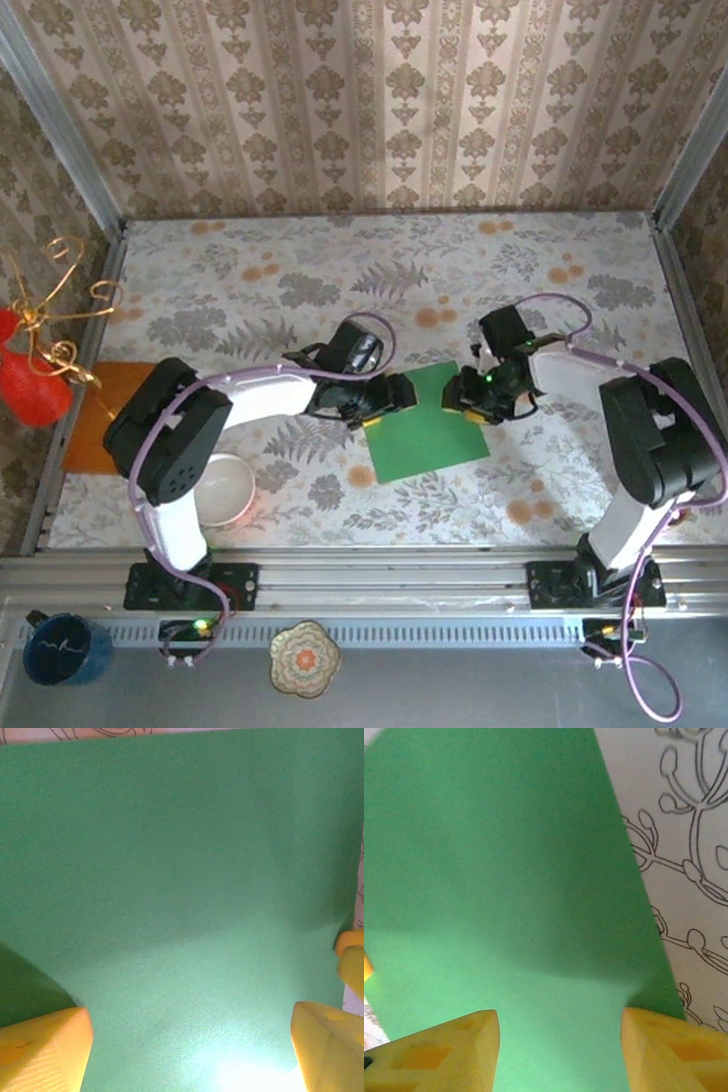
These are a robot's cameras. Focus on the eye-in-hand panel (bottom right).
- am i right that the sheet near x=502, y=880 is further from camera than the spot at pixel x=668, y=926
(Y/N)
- Y
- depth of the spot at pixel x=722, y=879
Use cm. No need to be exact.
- That's 6 cm.
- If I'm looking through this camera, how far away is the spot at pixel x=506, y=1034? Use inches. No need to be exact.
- Looks like 5 in.
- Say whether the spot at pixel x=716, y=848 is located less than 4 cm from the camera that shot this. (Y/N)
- N
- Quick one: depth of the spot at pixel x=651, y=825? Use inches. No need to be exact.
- Depth: 3 in.
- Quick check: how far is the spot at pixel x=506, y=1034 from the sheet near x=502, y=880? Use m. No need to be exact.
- 0.07 m or so.
